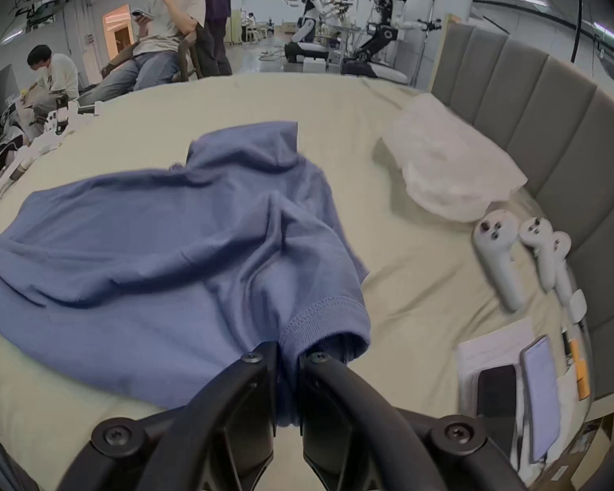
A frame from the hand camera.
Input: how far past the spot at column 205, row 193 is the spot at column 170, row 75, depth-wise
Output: 568 mm.
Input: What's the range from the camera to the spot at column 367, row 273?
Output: 217 mm.
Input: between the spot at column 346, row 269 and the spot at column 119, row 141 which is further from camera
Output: The spot at column 119, row 141.
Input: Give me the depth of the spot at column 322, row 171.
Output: 307 mm.
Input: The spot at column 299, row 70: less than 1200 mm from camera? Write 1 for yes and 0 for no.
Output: 0
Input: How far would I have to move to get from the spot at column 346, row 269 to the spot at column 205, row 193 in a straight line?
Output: 202 mm.
